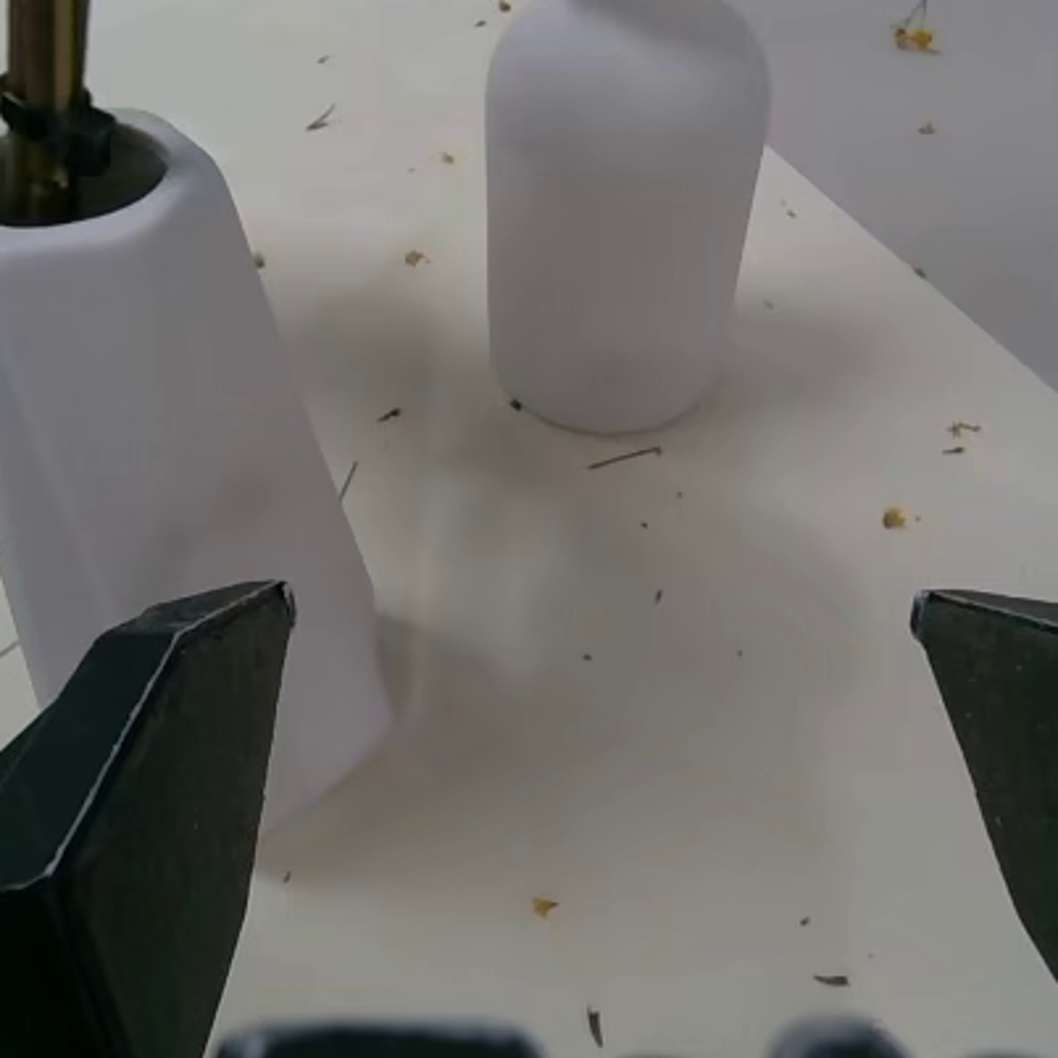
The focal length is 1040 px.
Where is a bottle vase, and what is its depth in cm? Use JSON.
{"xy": [627, 175], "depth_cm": 26.1}
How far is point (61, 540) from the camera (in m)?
0.169
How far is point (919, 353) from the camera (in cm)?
36.0
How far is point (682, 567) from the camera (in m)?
0.301
